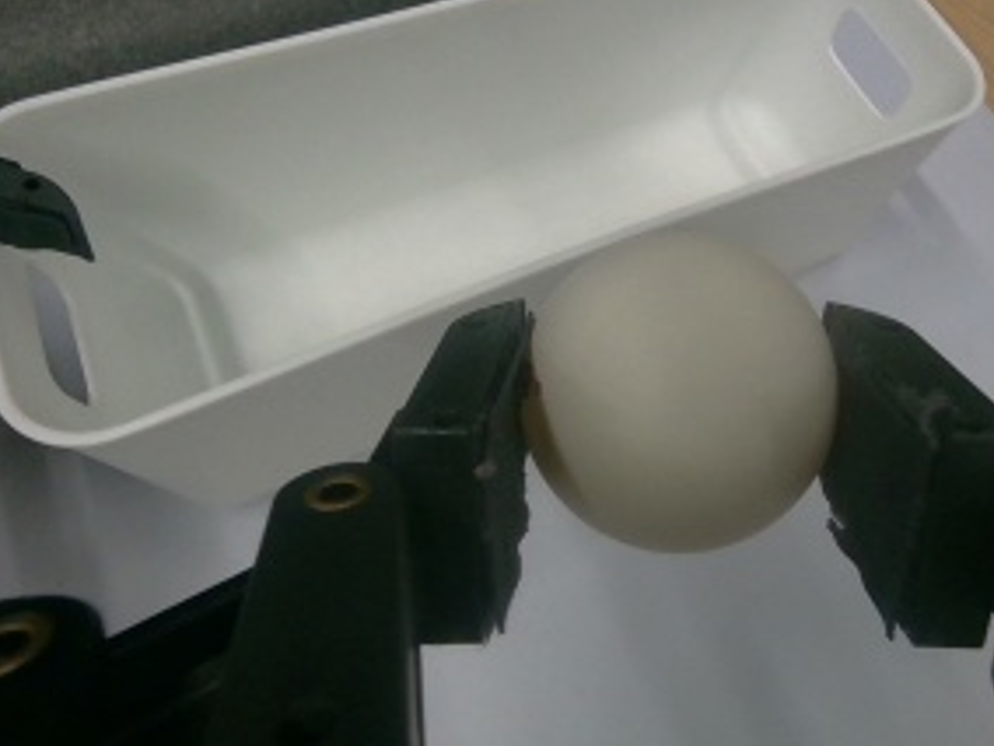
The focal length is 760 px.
Where would the white ball land, top or bottom, once the image is given a quarter-turn counterclockwise?
Answer: Top
For a narrow frame that holds only half the photo, right or left, which half should go in so the white ball is excluded?
Answer: Left
